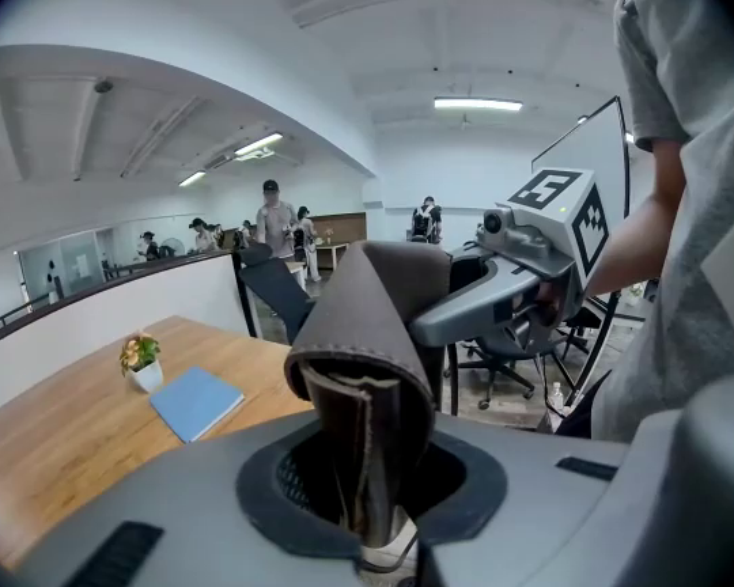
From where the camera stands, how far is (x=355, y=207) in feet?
14.150

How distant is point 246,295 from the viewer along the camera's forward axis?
136.0 centimetres

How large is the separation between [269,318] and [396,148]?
12.749ft

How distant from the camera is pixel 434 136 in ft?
10.929

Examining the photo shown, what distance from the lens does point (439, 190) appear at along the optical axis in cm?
361.0

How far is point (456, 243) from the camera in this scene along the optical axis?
377.2 cm

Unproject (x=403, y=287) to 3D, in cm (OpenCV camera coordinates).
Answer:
(2.2, -0.4, 12.6)

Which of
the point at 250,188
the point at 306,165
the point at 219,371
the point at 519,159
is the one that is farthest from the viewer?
the point at 250,188

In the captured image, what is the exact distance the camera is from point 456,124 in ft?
10.276

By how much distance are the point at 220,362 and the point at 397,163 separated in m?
4.350

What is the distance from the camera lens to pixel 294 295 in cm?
143.5

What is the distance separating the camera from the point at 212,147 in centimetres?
350.6

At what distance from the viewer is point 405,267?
12.7 cm

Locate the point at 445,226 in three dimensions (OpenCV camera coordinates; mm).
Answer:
(1516, -1311, 3758)

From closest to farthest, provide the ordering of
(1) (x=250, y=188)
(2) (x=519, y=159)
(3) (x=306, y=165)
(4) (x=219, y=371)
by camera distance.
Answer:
(4) (x=219, y=371) < (2) (x=519, y=159) < (3) (x=306, y=165) < (1) (x=250, y=188)

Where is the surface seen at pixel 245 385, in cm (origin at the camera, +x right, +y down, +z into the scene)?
(-28.1, 21.2, 40.7)

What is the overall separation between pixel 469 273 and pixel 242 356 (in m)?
0.599

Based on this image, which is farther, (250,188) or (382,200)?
(250,188)

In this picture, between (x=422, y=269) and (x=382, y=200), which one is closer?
(x=422, y=269)

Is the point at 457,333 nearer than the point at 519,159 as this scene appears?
Yes

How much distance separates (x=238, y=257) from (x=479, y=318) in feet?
4.596

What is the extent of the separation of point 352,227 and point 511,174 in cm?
342.3

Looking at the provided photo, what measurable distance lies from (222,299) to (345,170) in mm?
4100
